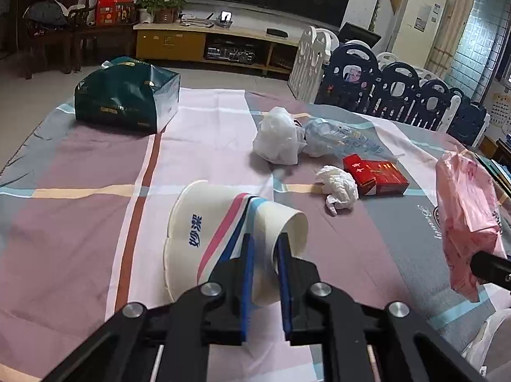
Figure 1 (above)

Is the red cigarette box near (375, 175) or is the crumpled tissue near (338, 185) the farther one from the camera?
the red cigarette box
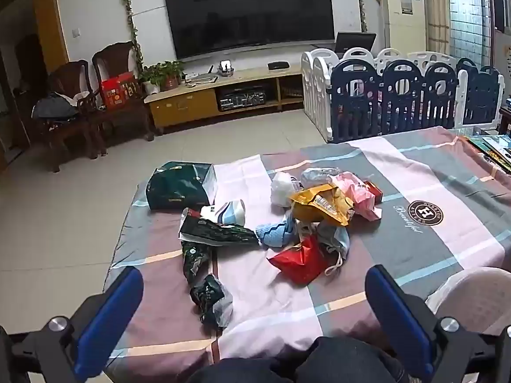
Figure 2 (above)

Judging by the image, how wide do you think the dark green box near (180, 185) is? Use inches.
4 inches
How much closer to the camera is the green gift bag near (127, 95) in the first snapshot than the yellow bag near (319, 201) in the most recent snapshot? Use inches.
4 inches
